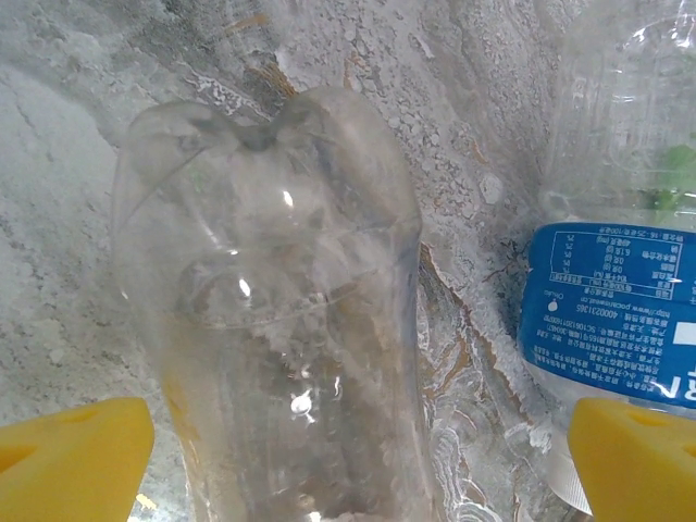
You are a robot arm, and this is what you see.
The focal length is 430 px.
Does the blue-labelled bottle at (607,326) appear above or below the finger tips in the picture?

above

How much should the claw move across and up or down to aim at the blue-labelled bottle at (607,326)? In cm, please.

6.8 cm to the right, 0.5 cm up

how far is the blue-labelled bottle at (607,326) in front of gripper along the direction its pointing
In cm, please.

2.9 cm

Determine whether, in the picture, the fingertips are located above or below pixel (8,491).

above

